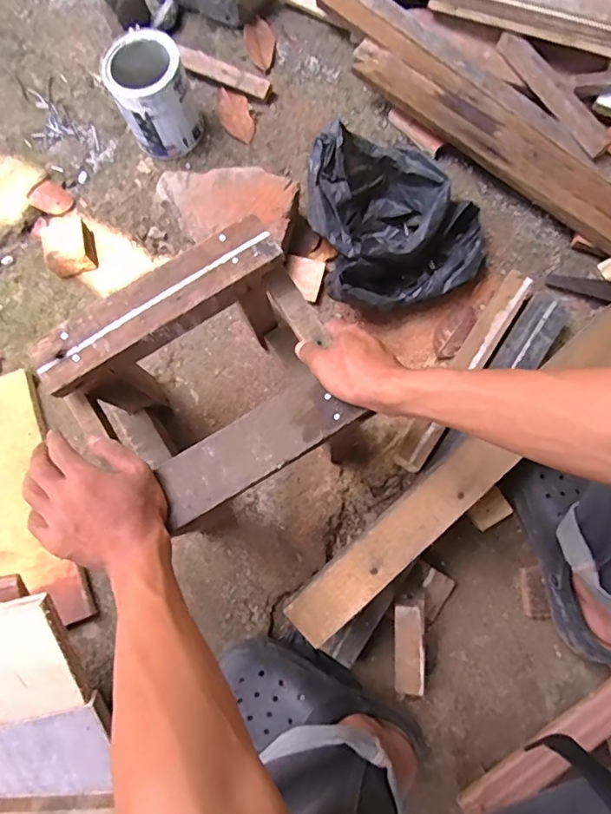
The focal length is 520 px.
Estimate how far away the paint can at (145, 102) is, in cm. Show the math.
Edge pixels: (129, 29), (175, 159)
Real size ~ 20.3 cm
Apparent size = sqrt((175 - 129)**2 + (159 - 29)**2) = 138 px
Distance = focal length * real size / apparent size = 520 * 20.3 / 138 = 76.5 cm
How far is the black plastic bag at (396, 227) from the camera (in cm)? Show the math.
Edge pixels: (338, 120), (339, 302)
Real size ~ 25.4 cm
Apparent size = sqrt((339 - 338)**2 + (302 - 120)**2) = 182 px
Distance = focal length * real size / apparent size = 520 * 25.4 / 182 = 72.6 cm
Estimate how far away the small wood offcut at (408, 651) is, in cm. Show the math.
Edge pixels: (410, 606), (410, 697)
Real size ~ 11.3 cm
Apparent size = 697 - 606 = 91 px
Distance = focal length * real size / apparent size = 520 * 11.3 / 91 = 64.6 cm
